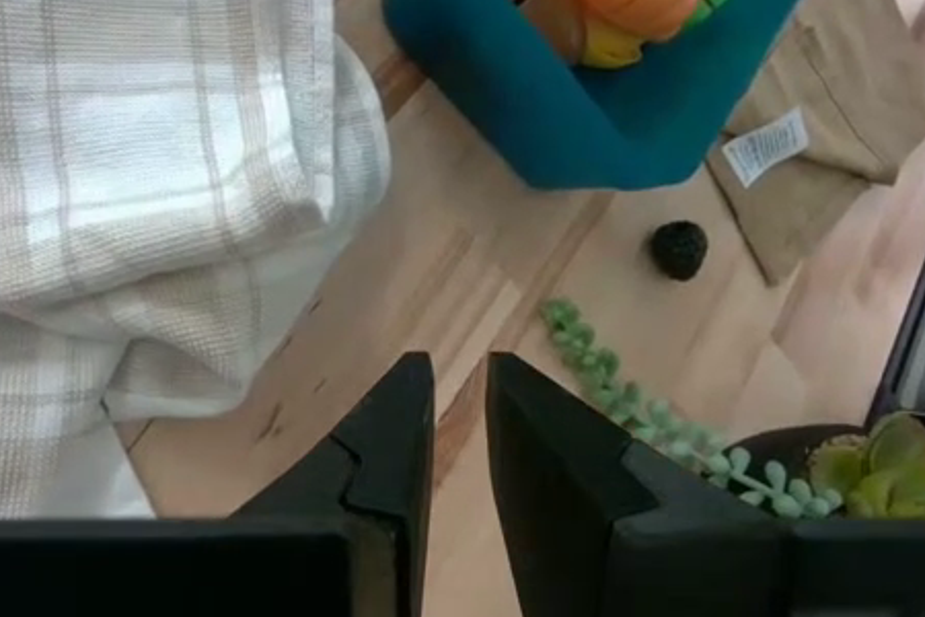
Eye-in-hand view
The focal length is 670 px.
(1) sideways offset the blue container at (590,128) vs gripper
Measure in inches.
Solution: 1.9 in to the right
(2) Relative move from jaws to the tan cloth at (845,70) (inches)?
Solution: 9.9 in to the right, 1.3 in up, 12.5 in forward
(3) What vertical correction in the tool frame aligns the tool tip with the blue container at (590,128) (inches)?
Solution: 1.0 in up
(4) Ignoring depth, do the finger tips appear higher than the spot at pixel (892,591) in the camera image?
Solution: yes
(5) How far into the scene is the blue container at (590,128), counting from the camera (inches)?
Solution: about 8.6 in
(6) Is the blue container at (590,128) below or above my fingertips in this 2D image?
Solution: above
